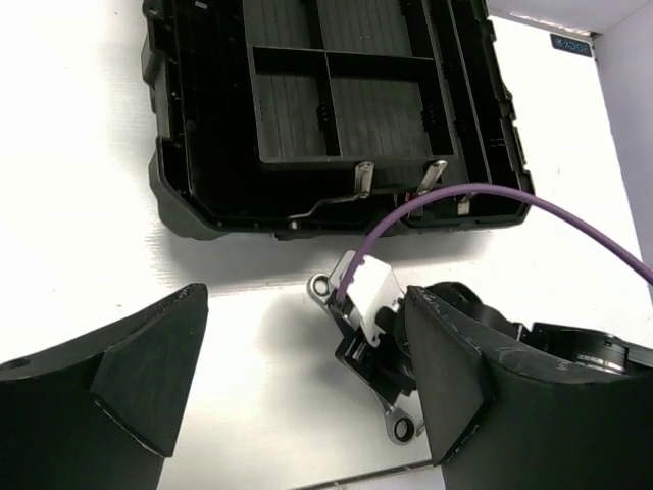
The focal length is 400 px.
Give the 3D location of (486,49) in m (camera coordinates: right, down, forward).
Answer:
(0.222, -0.265, 0.527)

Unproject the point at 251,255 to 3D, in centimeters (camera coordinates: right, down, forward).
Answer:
(-7.9, 0.8, 47.0)

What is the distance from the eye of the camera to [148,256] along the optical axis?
431 mm

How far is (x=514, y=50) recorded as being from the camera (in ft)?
2.338

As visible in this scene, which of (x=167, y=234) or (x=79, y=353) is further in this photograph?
(x=167, y=234)

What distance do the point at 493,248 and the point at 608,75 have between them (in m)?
0.536

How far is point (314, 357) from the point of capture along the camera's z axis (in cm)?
47.1

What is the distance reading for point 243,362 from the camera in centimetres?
44.3

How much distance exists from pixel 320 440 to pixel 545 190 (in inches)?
21.02

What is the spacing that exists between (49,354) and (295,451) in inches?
16.28

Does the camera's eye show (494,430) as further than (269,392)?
No

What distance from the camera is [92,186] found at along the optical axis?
1.396 ft

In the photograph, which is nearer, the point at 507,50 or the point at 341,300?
the point at 341,300

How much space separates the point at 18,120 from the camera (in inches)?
16.30

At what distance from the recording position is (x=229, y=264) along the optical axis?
1.505 ft

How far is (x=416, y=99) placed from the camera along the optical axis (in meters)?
0.338

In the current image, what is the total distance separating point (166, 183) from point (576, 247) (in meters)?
0.661
